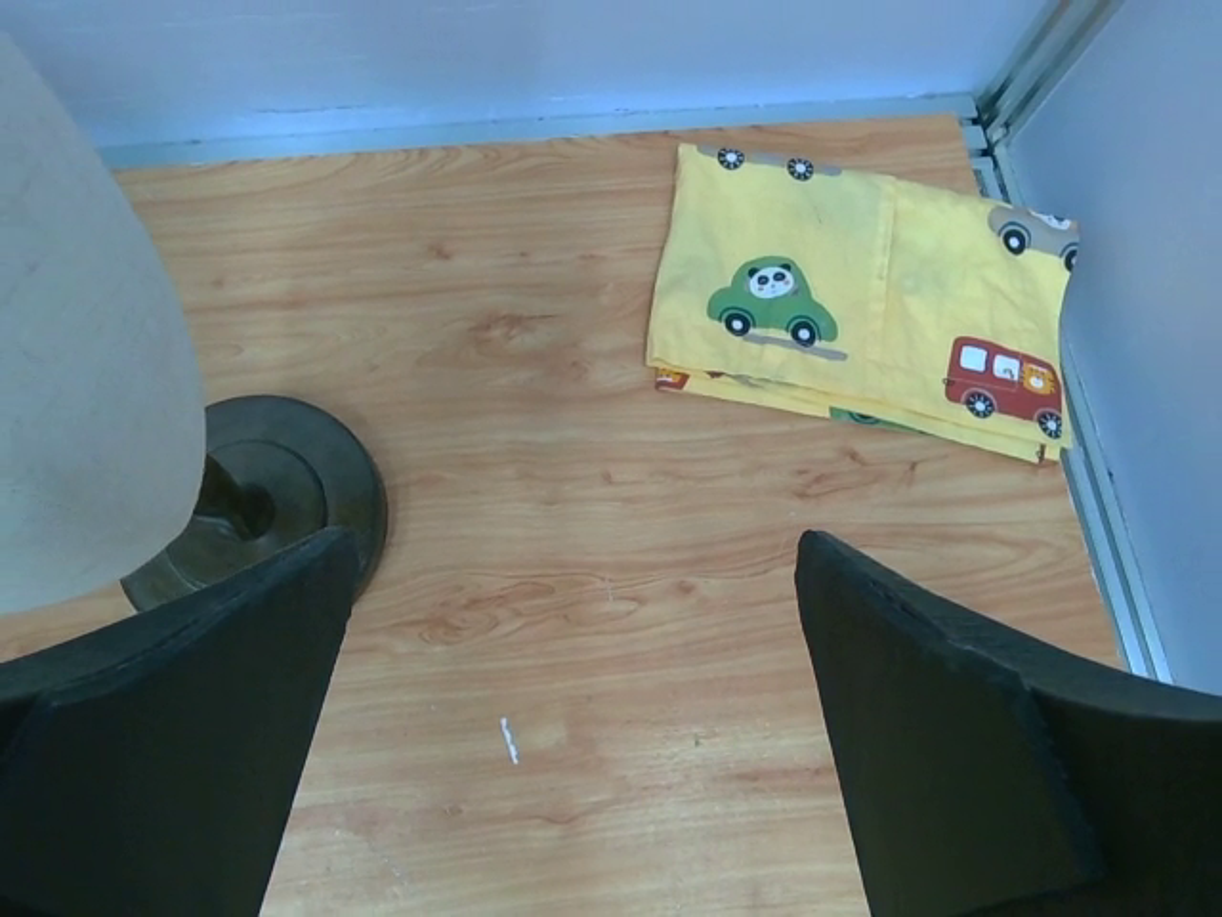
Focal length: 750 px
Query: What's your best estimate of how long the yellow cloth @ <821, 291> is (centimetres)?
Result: approx. 28.0 centimeters
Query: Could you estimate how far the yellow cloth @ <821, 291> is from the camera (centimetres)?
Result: approx. 50.8 centimeters
